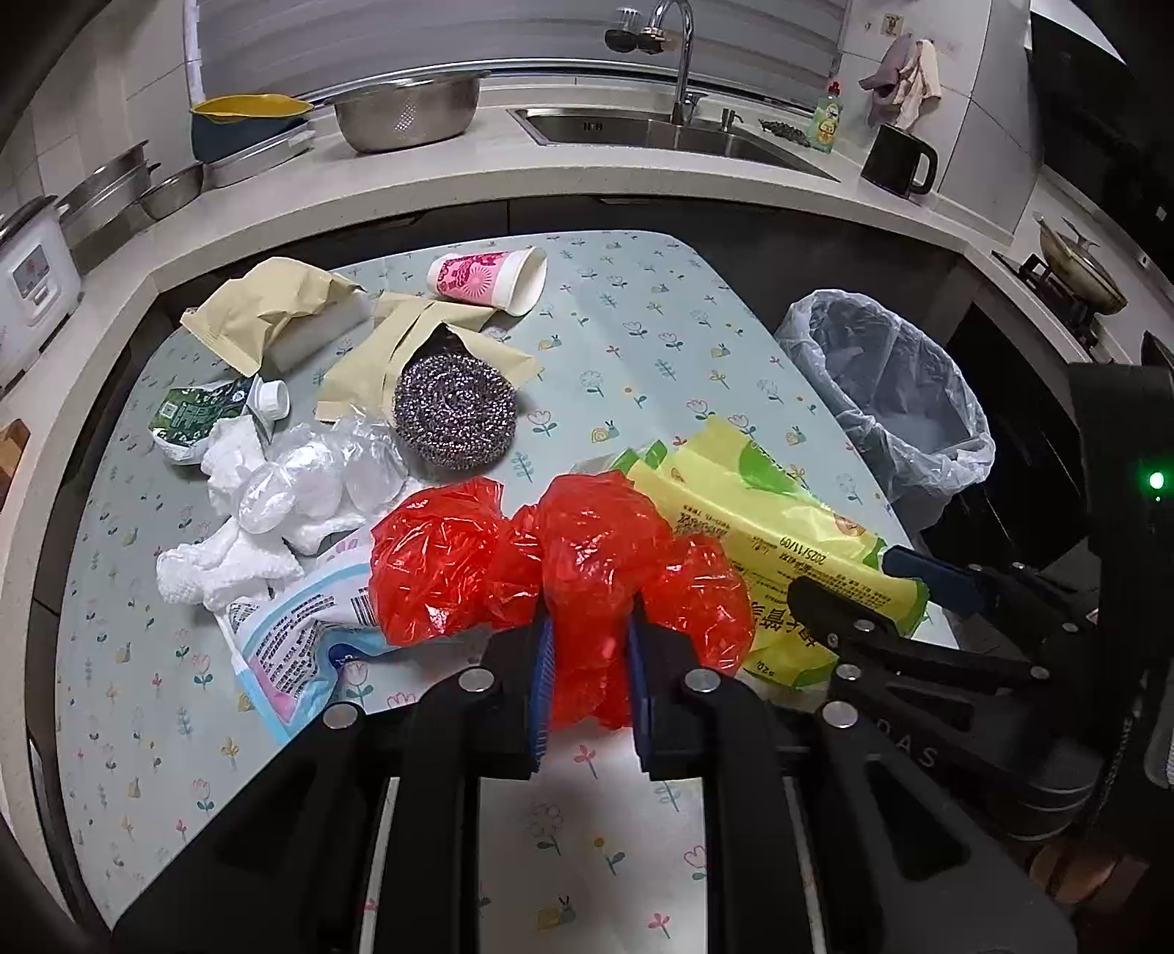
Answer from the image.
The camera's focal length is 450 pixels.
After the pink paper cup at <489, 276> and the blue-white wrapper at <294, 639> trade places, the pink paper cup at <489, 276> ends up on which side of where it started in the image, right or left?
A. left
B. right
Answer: A
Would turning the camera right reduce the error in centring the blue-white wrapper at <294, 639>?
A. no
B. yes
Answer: A
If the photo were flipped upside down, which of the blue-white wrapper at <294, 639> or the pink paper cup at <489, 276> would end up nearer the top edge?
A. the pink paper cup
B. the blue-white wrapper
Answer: B
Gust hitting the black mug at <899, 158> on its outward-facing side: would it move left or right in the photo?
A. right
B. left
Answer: B
